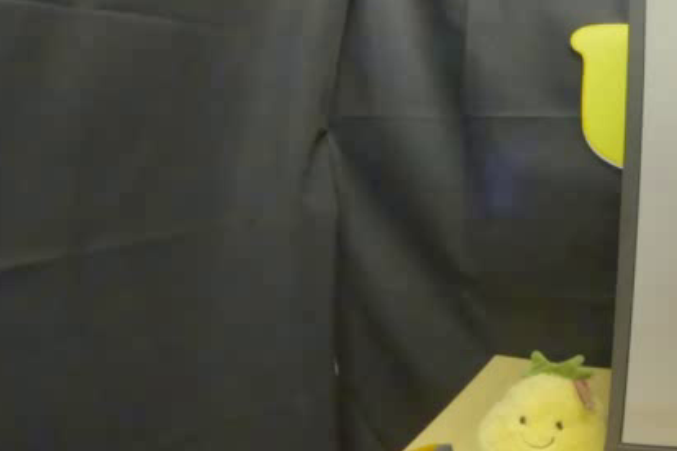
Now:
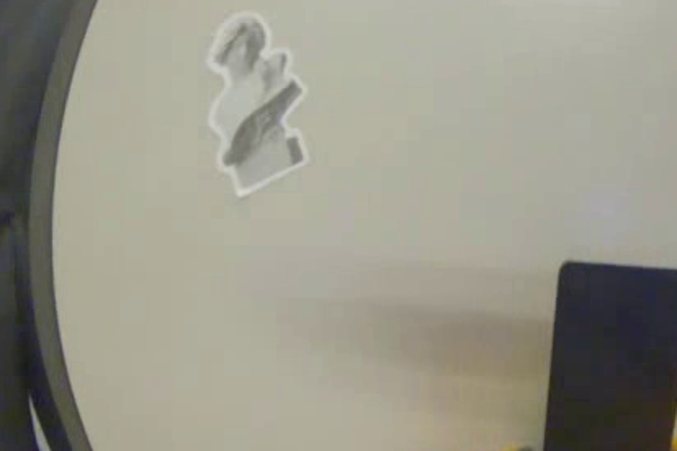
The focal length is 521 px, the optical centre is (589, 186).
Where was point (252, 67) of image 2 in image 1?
out of view
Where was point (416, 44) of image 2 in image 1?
out of view
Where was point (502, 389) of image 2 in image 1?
out of view
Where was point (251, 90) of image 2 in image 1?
out of view
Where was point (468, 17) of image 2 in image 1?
out of view
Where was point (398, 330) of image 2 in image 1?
out of view
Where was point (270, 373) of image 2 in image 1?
out of view
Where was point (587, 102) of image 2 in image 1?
out of view
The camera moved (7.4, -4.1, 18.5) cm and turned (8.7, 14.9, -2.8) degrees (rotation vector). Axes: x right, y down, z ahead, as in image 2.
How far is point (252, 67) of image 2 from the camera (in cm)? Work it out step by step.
Same point in image 1: out of view, so can't triangulate
Depth by eye ~ 7.1 cm
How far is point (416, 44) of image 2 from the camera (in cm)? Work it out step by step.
Same point in image 1: out of view, so can't triangulate
Depth by eye ~ 7.5 cm
